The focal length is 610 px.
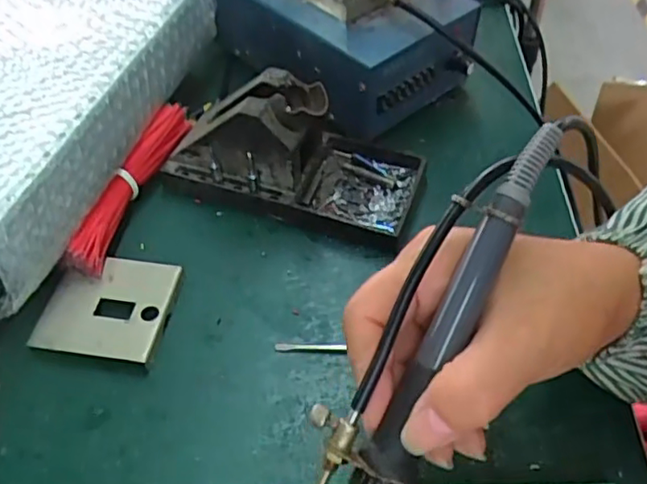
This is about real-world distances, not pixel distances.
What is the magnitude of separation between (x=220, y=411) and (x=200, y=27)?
285 millimetres

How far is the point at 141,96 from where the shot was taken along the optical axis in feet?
1.273

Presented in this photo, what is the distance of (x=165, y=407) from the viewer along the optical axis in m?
0.307

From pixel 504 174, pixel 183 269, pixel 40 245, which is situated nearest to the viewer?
pixel 504 174

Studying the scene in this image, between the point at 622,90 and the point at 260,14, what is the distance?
31.23 inches

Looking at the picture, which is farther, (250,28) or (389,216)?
(250,28)

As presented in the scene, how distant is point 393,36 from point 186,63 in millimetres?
147

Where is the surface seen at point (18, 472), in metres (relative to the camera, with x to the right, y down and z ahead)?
(-0.144, 0.108, 0.289)

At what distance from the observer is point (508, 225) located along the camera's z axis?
20.7cm

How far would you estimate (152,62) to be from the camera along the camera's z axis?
15.49 inches

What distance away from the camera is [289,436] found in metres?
0.299

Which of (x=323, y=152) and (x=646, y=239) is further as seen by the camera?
(x=323, y=152)

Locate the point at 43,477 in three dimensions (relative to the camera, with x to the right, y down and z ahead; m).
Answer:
(-0.131, 0.110, 0.287)

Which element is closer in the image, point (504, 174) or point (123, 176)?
point (504, 174)

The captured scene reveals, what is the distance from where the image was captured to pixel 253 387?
317 millimetres

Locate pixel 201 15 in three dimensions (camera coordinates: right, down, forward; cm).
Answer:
(-9.0, -16.7, 45.2)

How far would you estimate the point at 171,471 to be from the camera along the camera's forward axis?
287mm

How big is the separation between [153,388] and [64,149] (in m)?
0.136

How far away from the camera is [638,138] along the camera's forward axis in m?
1.032

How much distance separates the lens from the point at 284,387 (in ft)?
1.037

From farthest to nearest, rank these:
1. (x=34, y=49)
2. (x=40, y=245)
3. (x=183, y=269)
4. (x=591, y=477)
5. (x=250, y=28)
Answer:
(x=250, y=28), (x=34, y=49), (x=183, y=269), (x=40, y=245), (x=591, y=477)

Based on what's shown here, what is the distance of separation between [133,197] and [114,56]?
0.289 ft

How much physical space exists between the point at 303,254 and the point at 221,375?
0.092m
